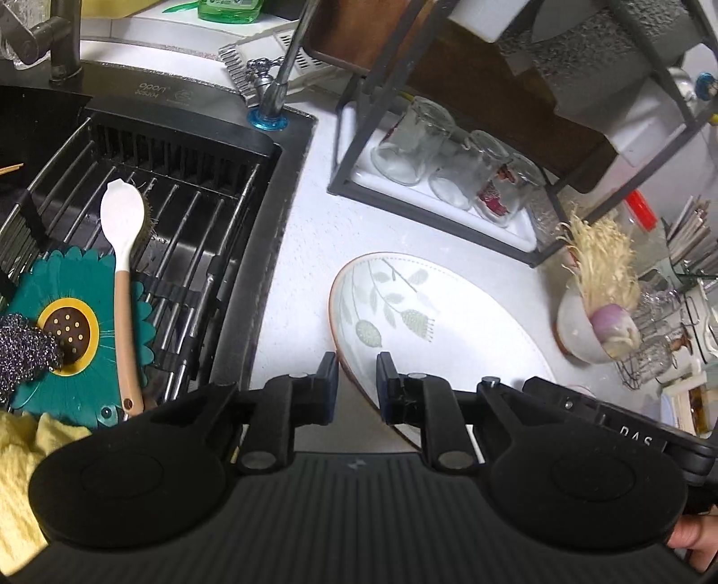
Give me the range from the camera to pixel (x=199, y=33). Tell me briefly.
The depth is 31.2 cm.
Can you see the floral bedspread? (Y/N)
N
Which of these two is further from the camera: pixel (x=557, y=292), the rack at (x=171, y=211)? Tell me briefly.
I think pixel (x=557, y=292).
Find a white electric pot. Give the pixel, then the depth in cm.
I can't tell, because I don't see any white electric pot.
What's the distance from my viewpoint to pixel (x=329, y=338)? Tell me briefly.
24.0 cm, roughly.
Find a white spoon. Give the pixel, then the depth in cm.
(x=121, y=216), 25.3 cm
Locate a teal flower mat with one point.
(x=76, y=333)
